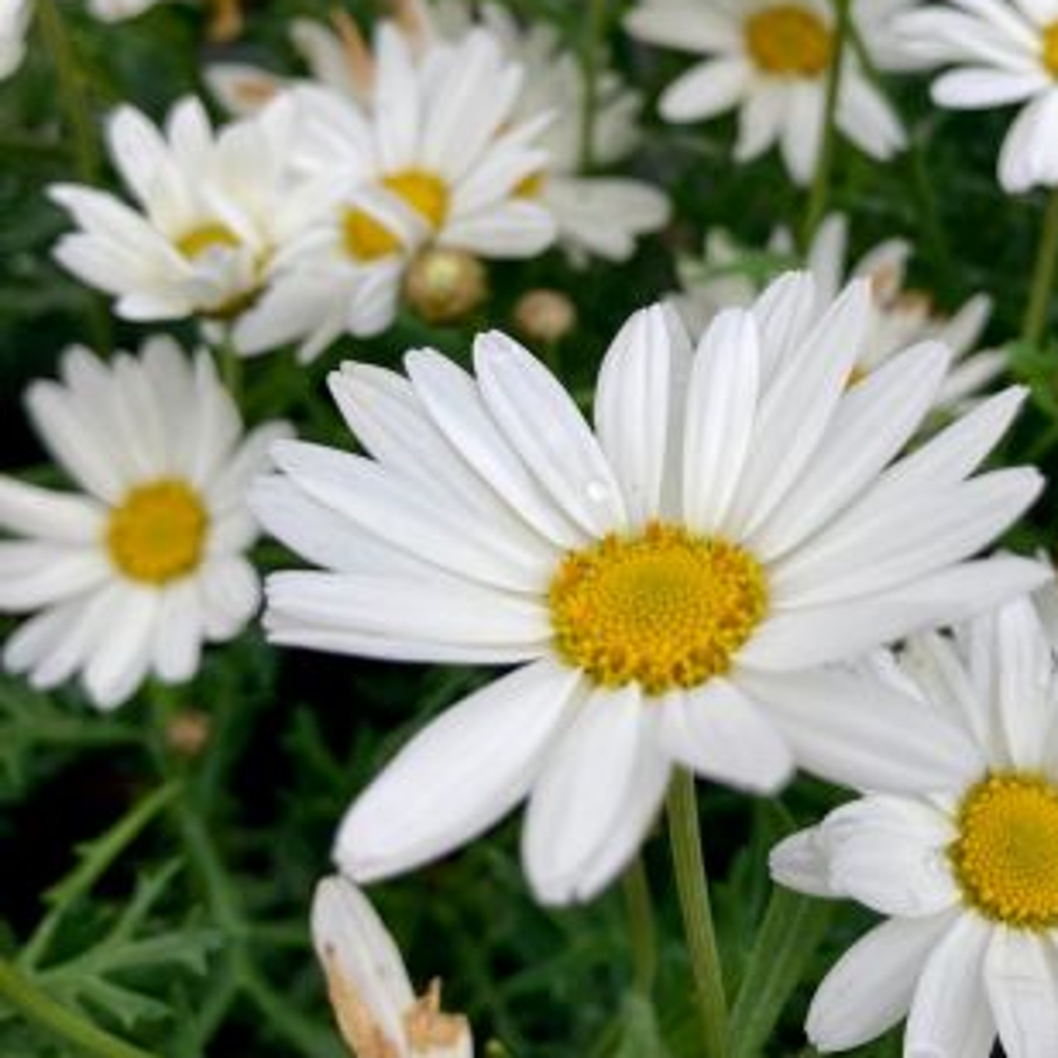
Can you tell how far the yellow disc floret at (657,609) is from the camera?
~23.5 centimeters

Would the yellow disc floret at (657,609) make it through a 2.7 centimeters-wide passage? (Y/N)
Y

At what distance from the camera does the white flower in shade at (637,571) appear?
~24.1 centimeters

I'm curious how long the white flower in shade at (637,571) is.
~5.7 centimeters

